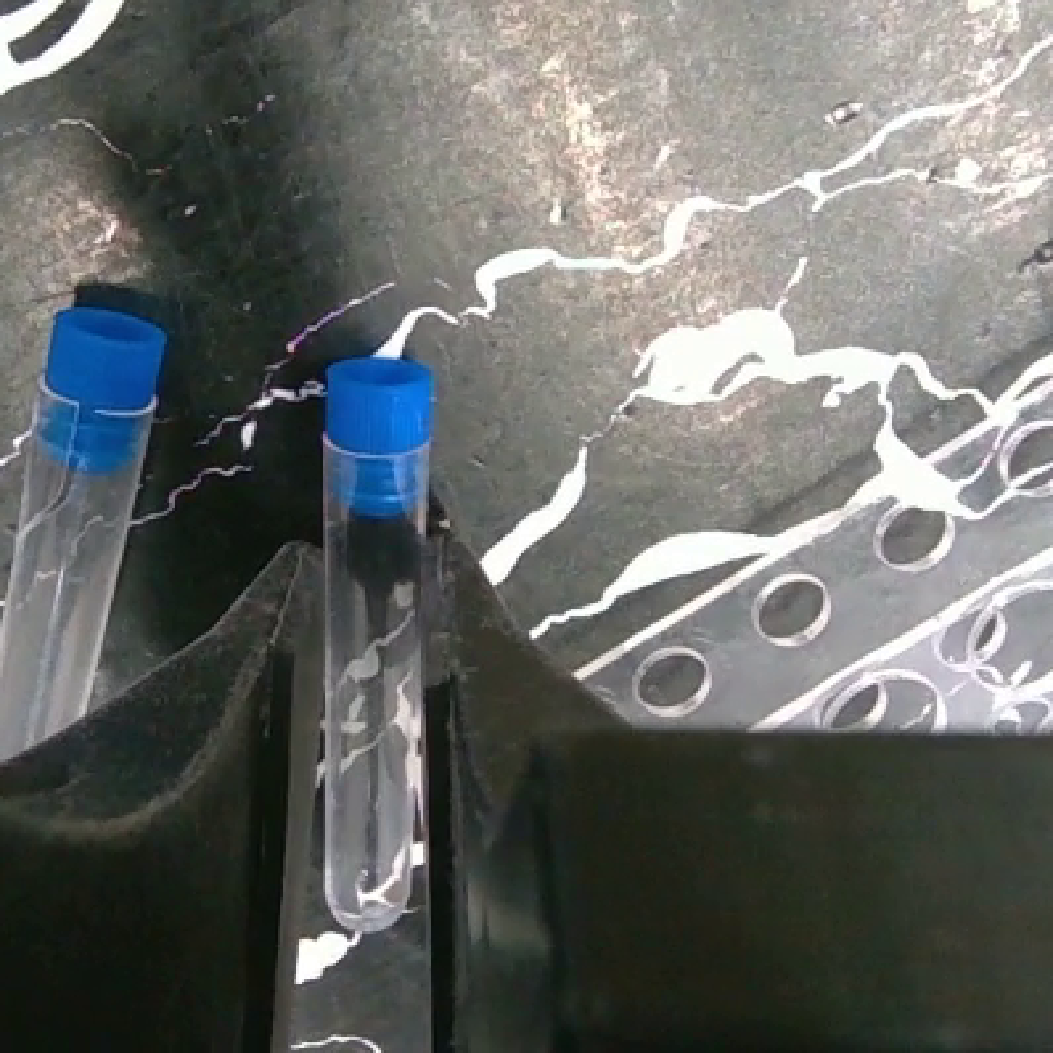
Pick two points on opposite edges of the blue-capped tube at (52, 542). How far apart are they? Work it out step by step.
Physical span ≈ 1.2 cm
Opposite edges: (16, 535), (120, 556)
Apparent span = √((120 - 16)² + (556 - 535)²) = 106 px
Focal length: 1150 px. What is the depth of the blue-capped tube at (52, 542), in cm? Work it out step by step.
Depth = focal length × physical span / apparent span = 1150 × 1.2 / 106 = 13.0 cm
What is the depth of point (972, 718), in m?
0.172
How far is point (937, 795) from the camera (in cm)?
3.2
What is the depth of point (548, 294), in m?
0.142
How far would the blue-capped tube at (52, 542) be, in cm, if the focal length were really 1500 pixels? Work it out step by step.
Depth = focal length × physical span / apparent span = 1500 × 1.2 / 106 = 17.0 cm
